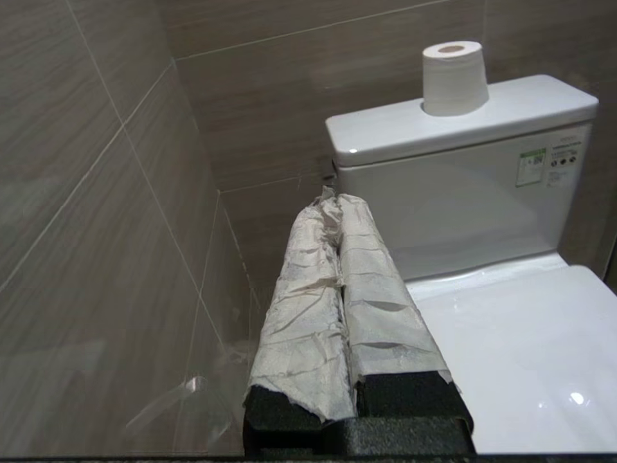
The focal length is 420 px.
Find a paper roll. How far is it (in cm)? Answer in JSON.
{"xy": [453, 79], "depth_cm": 68.3}
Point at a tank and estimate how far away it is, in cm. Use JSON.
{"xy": [457, 193], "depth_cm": 71.6}
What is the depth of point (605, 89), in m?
0.887
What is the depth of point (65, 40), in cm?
42.4
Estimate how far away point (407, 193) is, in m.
0.712
